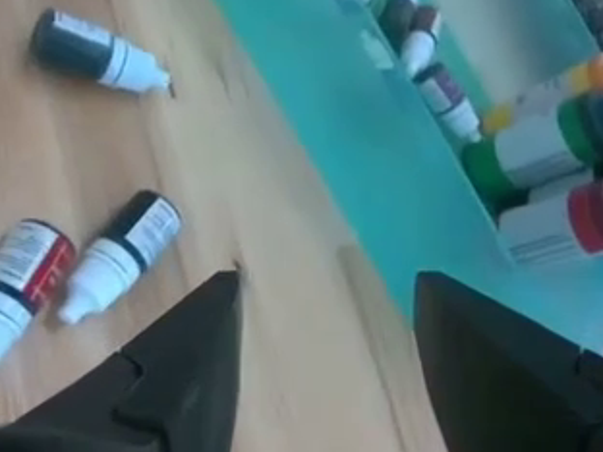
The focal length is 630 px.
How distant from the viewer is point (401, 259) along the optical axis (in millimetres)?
273

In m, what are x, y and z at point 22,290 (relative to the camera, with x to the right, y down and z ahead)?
(-0.076, 0.018, 0.168)

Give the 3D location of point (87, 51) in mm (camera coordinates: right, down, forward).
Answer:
(-71, -58, 201)

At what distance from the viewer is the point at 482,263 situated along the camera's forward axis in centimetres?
24.3

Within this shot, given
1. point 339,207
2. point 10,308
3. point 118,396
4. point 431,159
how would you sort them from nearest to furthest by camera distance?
1. point 118,396
2. point 10,308
3. point 431,159
4. point 339,207

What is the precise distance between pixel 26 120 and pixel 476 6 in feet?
0.961

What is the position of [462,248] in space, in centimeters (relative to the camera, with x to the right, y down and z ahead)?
(6.2, 0.8, 24.6)

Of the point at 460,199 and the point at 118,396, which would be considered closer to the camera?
the point at 118,396

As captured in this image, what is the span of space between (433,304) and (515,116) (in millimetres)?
283

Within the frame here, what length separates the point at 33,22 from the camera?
0.210 m

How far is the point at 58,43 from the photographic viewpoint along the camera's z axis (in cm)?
19.6

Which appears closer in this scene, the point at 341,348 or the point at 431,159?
the point at 431,159

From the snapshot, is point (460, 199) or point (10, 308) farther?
point (460, 199)

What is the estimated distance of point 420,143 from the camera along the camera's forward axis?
0.234 metres

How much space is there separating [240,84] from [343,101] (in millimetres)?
47

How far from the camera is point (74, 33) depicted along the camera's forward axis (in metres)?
0.198

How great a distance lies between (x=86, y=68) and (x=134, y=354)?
0.511ft

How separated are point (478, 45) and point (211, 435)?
0.365 m

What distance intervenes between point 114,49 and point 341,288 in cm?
13.3

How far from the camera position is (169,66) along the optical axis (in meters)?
0.243

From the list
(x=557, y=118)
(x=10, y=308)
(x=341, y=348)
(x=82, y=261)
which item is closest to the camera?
(x=10, y=308)

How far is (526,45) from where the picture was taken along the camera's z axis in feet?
1.255

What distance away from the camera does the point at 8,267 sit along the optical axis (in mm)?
169
